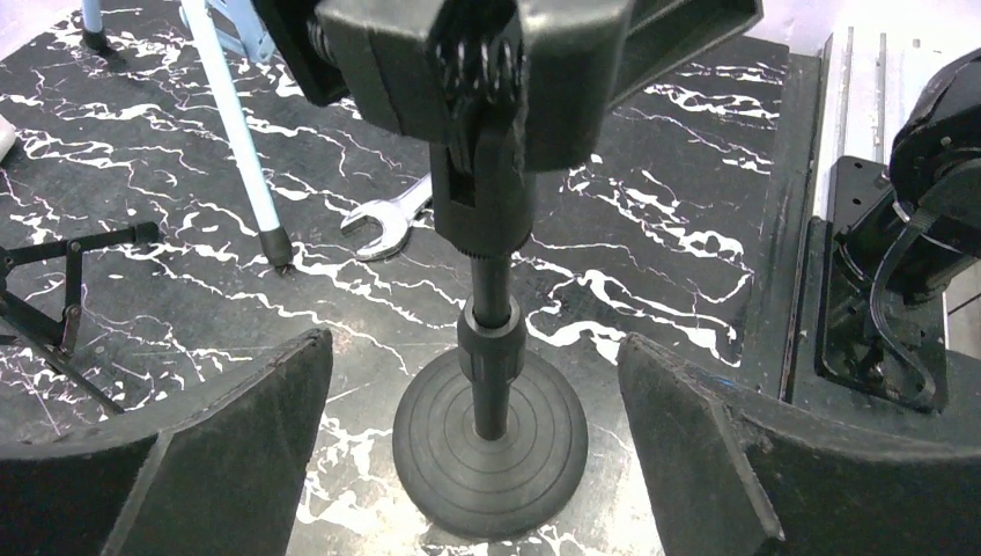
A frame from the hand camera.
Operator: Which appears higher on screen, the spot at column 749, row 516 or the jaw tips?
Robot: The jaw tips
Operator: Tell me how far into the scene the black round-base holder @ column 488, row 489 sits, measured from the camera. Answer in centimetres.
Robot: 26.9 centimetres
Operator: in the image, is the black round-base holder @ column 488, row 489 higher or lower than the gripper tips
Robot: Lower
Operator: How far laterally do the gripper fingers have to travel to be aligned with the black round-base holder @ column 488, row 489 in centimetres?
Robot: Right 0.6 centimetres
